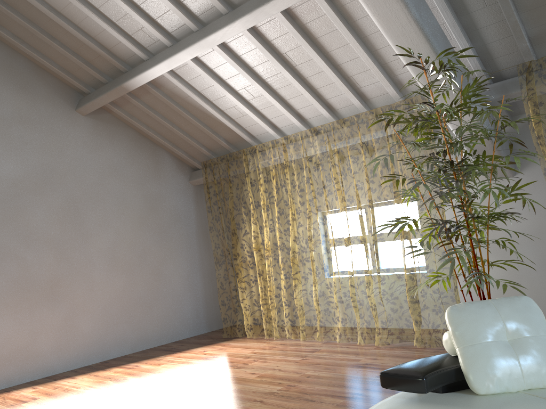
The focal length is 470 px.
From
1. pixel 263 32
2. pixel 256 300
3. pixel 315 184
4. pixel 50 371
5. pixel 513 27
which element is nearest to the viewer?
pixel 513 27

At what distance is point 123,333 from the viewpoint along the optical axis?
6.24m

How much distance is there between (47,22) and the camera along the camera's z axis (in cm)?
516

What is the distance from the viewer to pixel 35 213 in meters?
5.61

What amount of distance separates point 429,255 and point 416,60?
29.3 feet

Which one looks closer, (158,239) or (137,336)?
(137,336)

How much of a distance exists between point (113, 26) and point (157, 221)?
9.40ft

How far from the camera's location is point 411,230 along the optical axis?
381cm

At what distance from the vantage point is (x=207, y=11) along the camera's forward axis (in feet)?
15.1

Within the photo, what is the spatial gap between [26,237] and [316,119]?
370cm

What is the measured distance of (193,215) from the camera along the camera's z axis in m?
7.45

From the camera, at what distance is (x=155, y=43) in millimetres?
5131

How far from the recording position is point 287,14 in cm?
441

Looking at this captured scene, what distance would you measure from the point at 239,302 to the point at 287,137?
20.8 ft

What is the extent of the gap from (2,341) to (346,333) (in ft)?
32.0

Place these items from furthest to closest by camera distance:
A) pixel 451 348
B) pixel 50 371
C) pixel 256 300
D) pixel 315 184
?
pixel 256 300
pixel 315 184
pixel 50 371
pixel 451 348

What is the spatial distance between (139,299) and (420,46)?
4.81 meters

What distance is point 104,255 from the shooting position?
6.20 metres

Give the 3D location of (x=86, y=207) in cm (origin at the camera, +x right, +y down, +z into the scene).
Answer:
(-241, 4, 610)

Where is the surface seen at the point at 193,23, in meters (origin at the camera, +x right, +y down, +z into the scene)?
(-0.79, -1.79, 4.68)

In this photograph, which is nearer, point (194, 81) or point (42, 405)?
point (42, 405)

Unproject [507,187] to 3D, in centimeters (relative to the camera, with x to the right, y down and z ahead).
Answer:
(163, -12, 329)

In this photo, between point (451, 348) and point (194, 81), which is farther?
point (194, 81)
